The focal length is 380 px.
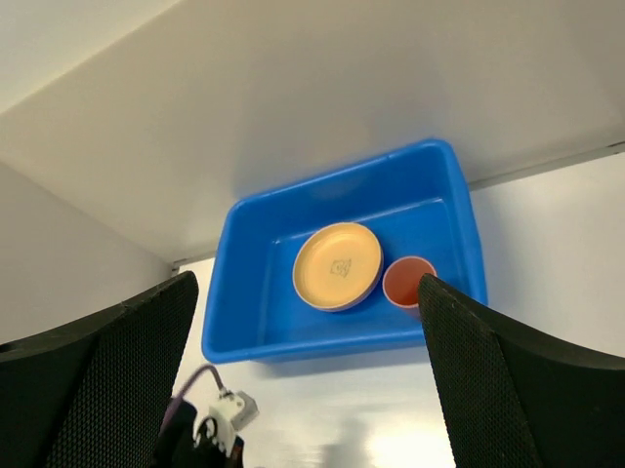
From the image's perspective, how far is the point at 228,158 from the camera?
2.579 ft

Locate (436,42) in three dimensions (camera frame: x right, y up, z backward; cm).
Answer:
(17.1, 28.2, -56.8)

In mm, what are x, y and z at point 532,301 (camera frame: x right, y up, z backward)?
(350, -117, -630)

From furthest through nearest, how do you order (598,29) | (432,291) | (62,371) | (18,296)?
1. (18,296)
2. (598,29)
3. (432,291)
4. (62,371)

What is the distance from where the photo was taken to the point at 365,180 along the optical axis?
79.5cm

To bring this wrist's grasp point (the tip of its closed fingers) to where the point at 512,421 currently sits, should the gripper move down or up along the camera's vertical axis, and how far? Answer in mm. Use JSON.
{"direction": "down", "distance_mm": 19}

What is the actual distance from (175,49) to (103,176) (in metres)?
0.386

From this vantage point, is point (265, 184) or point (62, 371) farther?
point (265, 184)

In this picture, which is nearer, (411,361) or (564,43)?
(564,43)

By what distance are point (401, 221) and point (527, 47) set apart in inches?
15.27

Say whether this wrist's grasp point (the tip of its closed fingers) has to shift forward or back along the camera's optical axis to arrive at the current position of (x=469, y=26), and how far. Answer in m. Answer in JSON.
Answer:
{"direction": "forward", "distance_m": 0.397}

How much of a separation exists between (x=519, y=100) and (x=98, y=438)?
734 millimetres

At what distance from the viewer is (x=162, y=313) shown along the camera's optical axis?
117 mm

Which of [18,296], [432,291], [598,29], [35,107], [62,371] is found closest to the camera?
[62,371]

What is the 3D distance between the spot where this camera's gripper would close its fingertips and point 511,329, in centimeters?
7.8

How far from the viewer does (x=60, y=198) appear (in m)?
0.895

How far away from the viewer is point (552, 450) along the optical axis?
2.62 inches

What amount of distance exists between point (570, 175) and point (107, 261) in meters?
1.059

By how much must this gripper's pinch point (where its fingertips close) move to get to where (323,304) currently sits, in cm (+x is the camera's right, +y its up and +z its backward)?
(1.1, -12.7, -61.6)

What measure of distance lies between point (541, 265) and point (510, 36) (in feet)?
1.222

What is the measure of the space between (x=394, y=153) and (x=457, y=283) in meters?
0.273

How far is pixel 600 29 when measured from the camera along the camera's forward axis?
1.780ft

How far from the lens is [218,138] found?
2.435ft

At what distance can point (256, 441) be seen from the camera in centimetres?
72.3

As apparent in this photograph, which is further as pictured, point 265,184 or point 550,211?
point 265,184

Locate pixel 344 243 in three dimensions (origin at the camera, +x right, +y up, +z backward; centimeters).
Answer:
(5.0, -2.6, -83.8)

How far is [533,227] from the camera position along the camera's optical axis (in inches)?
27.29
